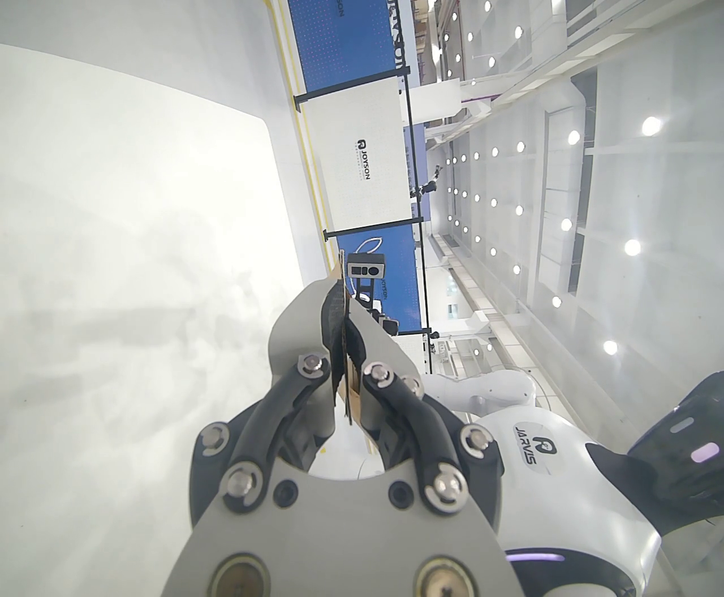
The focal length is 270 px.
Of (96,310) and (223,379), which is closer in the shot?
(96,310)

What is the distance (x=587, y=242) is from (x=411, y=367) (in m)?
5.328

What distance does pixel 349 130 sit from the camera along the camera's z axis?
2.837 meters

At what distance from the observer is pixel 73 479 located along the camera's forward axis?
8.86 inches

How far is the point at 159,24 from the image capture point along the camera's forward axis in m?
1.083

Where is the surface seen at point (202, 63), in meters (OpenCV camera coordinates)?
(-0.782, -1.310, 1.383)

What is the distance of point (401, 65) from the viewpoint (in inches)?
98.78

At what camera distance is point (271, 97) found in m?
2.215

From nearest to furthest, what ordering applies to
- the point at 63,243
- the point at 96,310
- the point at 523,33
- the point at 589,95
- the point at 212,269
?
the point at 63,243 → the point at 96,310 → the point at 212,269 → the point at 589,95 → the point at 523,33

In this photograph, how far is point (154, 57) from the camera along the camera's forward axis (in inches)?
41.84

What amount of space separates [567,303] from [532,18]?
4.432 meters

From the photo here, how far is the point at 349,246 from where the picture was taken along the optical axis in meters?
3.397

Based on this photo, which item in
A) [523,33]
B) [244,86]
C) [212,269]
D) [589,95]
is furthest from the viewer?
[523,33]

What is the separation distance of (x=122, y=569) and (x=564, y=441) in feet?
2.020

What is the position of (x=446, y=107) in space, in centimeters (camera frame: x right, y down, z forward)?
(158.9, -310.9, 414.2)

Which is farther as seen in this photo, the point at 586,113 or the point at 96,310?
the point at 586,113

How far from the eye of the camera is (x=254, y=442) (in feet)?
0.217

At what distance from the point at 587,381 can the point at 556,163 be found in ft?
11.543

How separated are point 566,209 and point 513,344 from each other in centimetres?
272.2

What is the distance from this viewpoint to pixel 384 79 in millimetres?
2573

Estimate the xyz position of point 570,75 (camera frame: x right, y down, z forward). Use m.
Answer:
(3.168, -3.223, 3.461)

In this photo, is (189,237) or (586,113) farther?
(586,113)

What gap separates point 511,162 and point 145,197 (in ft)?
22.145
